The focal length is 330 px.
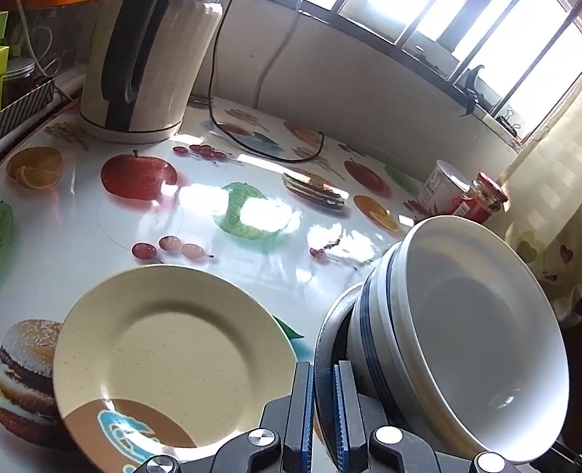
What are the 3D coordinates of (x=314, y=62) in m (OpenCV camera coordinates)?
(0.036, -0.323, 0.548)

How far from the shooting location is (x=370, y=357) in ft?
0.32

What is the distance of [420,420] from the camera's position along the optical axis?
3.16 inches

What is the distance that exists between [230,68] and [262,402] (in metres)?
0.56

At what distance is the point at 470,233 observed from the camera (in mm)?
144

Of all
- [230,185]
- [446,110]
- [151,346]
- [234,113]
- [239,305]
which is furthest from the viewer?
[446,110]

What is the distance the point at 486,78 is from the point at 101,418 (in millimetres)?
864

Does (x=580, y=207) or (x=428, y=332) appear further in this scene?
(x=580, y=207)

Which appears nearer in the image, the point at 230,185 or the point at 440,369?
the point at 440,369

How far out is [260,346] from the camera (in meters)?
0.20

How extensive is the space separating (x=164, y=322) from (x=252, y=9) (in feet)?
1.75

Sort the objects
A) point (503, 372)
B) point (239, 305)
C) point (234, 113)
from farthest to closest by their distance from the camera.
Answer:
point (234, 113) → point (239, 305) → point (503, 372)

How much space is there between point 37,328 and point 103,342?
6.2cm

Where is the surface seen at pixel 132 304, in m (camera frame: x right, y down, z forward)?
(-0.098, 0.038, 0.182)

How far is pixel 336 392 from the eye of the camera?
9.2 centimetres

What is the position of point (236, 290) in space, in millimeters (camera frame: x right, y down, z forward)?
(-38, 36, 219)

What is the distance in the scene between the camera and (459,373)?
0.14 m

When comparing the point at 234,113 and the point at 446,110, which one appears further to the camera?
the point at 446,110

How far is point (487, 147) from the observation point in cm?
65.7

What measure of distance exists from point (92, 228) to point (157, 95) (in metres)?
0.17

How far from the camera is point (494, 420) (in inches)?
4.48

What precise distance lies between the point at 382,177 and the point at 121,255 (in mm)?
484

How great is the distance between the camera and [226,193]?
346mm
